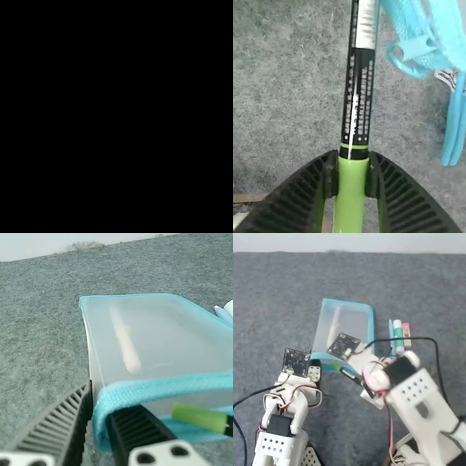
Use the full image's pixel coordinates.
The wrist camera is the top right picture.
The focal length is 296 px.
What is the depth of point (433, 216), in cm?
9.4
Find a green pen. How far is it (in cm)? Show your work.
Location: (359, 87)
Edge pixels: (344, 106), (371, 108)
Apparent span = sqrt((371 - 344)**2 + (108 - 106)**2) = 27 px
Physical span ~ 1.2 cm
Distance from the camera = focal length * physical span / apparent span = 296 * 1.2 / 27 = 13.2 cm
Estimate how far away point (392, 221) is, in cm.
9.3
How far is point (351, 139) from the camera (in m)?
0.13
